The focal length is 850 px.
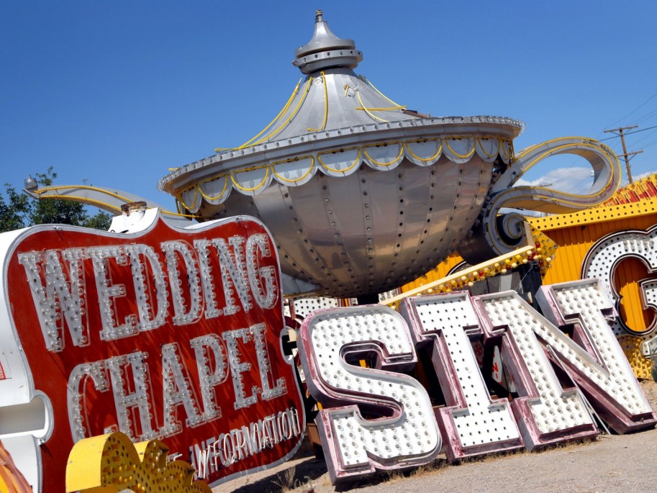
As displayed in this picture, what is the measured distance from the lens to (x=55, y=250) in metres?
6.32

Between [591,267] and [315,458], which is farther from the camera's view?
[591,267]

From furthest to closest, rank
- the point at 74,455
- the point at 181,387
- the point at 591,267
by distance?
the point at 591,267
the point at 181,387
the point at 74,455

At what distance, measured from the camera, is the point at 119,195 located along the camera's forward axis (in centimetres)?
1069

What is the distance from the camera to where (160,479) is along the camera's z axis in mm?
5986

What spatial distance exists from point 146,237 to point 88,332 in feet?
3.76

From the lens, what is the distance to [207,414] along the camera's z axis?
754cm

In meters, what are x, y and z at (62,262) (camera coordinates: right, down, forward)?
(-1.97, 0.12, 6.37)

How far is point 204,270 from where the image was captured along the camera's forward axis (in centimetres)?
801

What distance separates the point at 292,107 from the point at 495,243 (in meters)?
3.31

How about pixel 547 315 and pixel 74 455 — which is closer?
pixel 74 455

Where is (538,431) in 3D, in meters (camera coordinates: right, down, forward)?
(2.02, 1.78, 8.20)

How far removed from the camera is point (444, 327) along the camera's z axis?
8.80m

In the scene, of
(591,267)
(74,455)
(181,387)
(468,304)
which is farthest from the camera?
(591,267)

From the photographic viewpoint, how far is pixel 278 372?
8.72 m

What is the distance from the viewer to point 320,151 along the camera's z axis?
9.45 meters

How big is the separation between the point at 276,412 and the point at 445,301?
2.11m

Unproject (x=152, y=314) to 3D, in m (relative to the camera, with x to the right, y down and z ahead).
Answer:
(-1.48, 0.58, 7.21)

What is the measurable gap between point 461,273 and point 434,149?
1.88m

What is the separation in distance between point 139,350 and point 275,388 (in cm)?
200

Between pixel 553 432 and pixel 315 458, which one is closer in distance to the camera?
pixel 553 432

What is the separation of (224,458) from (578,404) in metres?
3.59

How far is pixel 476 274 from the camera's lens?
10803 mm
